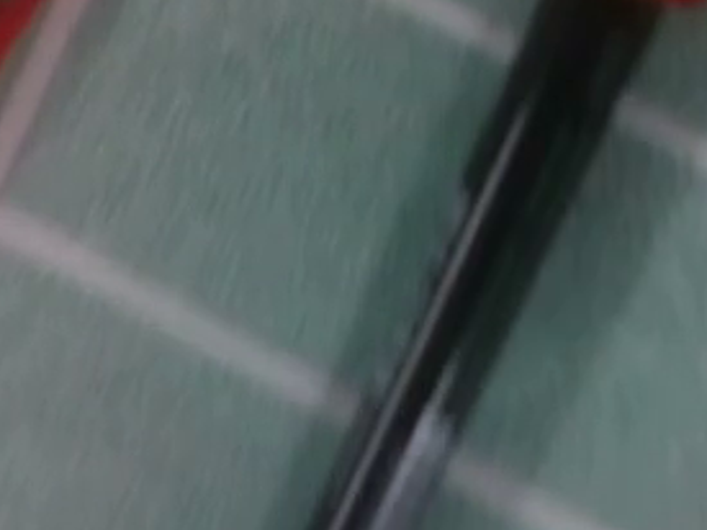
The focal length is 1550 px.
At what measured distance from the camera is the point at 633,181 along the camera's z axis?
0.537ft

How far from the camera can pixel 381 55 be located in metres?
0.166

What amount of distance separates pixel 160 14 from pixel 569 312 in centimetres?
5.5

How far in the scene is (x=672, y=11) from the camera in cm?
16.0

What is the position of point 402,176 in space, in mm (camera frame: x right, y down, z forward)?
(5, -10, 167)

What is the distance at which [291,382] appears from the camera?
0.562 feet

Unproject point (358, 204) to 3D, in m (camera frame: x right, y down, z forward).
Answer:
(0.001, -0.007, 0.168)

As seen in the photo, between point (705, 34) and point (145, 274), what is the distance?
0.066m

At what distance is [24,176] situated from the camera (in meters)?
0.173

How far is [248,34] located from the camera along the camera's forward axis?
6.60 inches

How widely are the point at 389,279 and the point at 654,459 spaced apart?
0.114 ft

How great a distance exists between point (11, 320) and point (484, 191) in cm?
5.6

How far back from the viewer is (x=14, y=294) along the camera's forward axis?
0.574ft

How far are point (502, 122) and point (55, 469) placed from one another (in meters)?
0.065

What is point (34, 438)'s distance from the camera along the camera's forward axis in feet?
0.580

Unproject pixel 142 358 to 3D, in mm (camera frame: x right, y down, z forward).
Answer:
(-23, 10, 174)

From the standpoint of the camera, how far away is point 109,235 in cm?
17.3

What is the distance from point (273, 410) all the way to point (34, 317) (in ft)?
0.094
